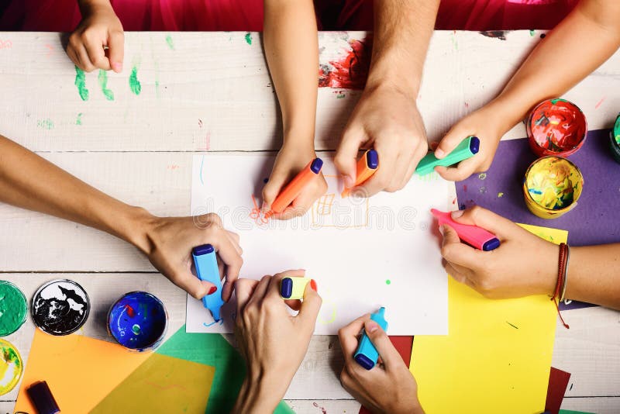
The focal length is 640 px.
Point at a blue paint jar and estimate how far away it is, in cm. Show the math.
Location: (138, 321)
Edges: (112, 305), (163, 338)
Span in pixels = sqrt((163 - 112)**2 + (338 - 305)**2) = 61 px
Actual span ~ 6.8 cm
Depth = focal length * actual span / span in pixels = 640 * 6.8 / 61 = 71.3 cm
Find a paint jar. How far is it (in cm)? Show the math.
Location: (552, 187)
Edges: (535, 215), (567, 160)
Span in pixels = sqrt((567 - 535)**2 + (215 - 160)**2) = 64 px
Actual span ~ 7.3 cm
Depth = focal length * actual span / span in pixels = 640 * 7.3 / 64 = 73.0 cm
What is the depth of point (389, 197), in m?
0.744
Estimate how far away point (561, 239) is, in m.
0.734
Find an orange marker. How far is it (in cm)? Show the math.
Location: (297, 185)
Edges: (272, 212), (321, 160)
Span in pixels = sqrt((321 - 272)**2 + (212 - 160)**2) = 71 px
Actual span ~ 7.6 cm
Depth = focal length * actual span / span in pixels = 640 * 7.6 / 71 = 68.5 cm
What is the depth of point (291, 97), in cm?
73.4
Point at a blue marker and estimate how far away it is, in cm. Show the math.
Location: (209, 276)
Edges: (202, 245), (218, 321)
Span in pixels = sqrt((218 - 202)**2 + (321 - 245)**2) = 78 px
Actual span ~ 8.4 cm
Depth = focal length * actual span / span in pixels = 640 * 8.4 / 78 = 68.9 cm
